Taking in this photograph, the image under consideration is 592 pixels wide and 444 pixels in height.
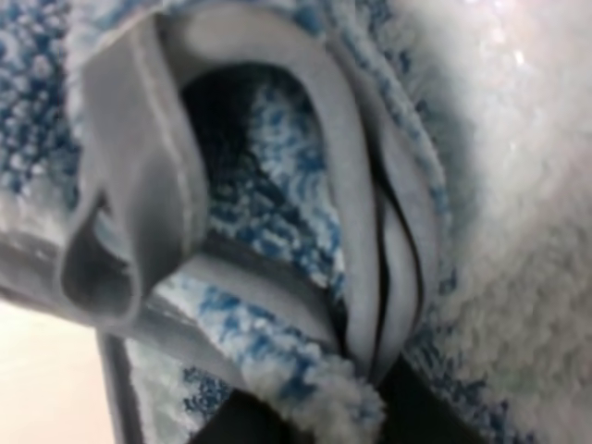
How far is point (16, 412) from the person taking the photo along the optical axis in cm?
18.5

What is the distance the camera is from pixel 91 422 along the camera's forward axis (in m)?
0.185

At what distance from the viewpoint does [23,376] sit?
0.182m
